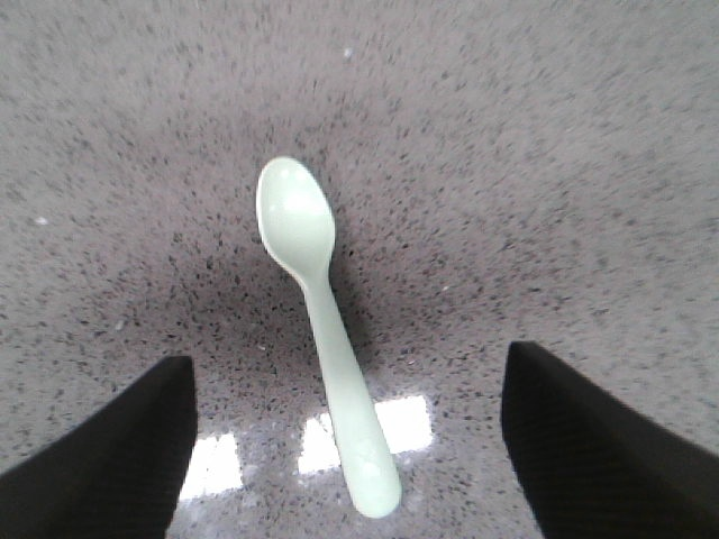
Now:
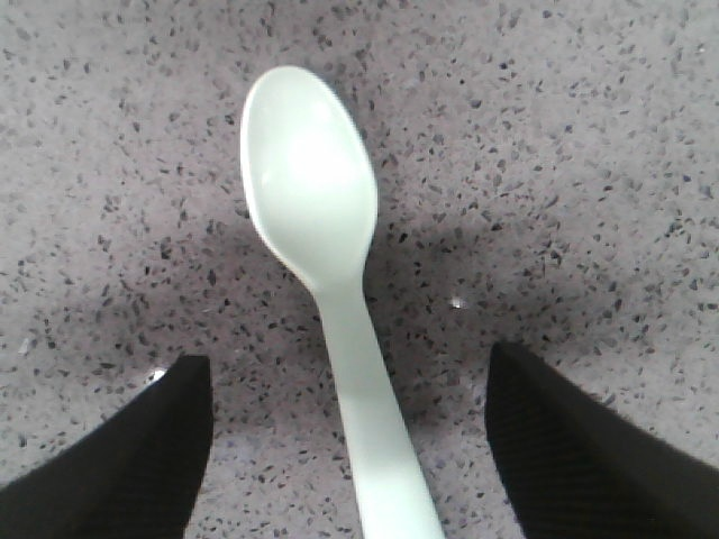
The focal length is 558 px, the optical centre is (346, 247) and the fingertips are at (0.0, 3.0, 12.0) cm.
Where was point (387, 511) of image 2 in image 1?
[349, 421]
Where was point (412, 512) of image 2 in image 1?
[365, 420]
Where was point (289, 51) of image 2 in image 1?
[282, 151]
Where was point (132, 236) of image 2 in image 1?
[189, 256]
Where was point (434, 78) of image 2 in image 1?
[363, 164]
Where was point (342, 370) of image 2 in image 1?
[318, 329]
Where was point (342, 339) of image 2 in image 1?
[317, 311]
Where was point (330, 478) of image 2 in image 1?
[313, 406]
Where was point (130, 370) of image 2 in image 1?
[186, 338]
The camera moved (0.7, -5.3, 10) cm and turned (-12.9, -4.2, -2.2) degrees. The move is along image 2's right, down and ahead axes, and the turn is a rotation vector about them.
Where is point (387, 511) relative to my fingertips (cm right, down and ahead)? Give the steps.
In image 1: (349, 421)
Lens distortion: small
Corrected for the turn = (349, 421) rotated by (12.9, 4.2, 2.2) degrees = (385, 291)
Disparity in y = 291 − 511 = -220 px
Pixels from centre = 291 − 247 = 44 px
Depth = (focal length × move down − pixels from centre × move ahead) / disparity = (558 × (-5.3) − 44 × 10) / (-220) = (-2957.4 − 440) / (-220) = -3397.4 / (-220) = 15.4 cm
Right of the camera = (x − centre x) × depth / focal length = (387 − 346) × 15.4 / 558 = 1.1 cm
Down from the camera = (y − centre y) × depth / focal length = (511 − 247) × 15.4 / 558 = 7.3 cm
From the fingertips = (right, down, depth) − fingertips = (1.1, 7.3, 15.4) − (0.0, 3.0, 12.0) = (1.1, 4.3, 3.4) cm
Would closing now pinch that exact spot? no
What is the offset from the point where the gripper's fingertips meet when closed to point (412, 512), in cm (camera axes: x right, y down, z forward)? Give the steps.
In image 1: (365, 420)
Lens distortion: small
Corrected for the turn = (365, 420) rotated by (12.9, 4.2, 2.2) degrees = (401, 291)
Disparity in y = 291 − 512 = -221 px
Pixels from centre = 291 − 247 = 44 px
Depth = (focal length × move down − pixels from centre × move ahead) / disparity = (558 × (-5.3) − 44 × 10) / (-221) = (-2957.4 − 440) / (-221) = -3397.4 / (-221) = 15.4 cm
Right of the camera = (x − centre x) × depth / focal length = (412 − 346) × 15.4 / 558 = 1.8 cm
Down from the camera = (y − centre y) × depth / focal length = (512 − 247) × 15.4 / 558 = 7.3 cm
From the fingertips = (right, down, depth) − fingertips = (1.8, 7.3, 15.4) − (0.0, 3.0, 12.0) = (1.8, 4.3, 3.4) cm
Would closing now pinch that exact spot? no
